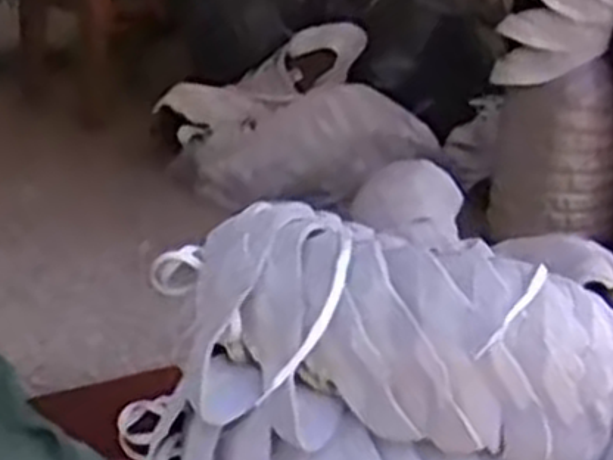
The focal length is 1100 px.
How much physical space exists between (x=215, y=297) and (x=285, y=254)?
6.6cm

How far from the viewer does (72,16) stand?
2.189 metres

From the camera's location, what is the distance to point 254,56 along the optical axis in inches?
82.14

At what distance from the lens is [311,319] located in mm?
833

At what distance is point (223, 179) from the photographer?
1.797m

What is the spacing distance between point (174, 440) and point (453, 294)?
0.874ft

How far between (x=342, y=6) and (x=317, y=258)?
123.2 cm

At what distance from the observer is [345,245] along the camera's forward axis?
0.876 m

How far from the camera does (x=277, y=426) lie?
829mm

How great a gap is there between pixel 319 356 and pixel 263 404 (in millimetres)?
63

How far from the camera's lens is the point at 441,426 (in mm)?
816

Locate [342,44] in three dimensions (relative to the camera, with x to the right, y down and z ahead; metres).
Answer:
(0.065, -0.324, 1.978)

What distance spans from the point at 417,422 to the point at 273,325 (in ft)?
0.440

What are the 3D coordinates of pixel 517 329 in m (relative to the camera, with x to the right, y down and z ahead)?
(0.163, 0.077, 0.839)

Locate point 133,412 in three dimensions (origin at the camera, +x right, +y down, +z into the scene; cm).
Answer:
(-14.7, 15.5, 93.0)

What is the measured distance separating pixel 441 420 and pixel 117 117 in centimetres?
141.3

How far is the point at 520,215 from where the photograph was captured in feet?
5.694

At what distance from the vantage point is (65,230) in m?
1.651
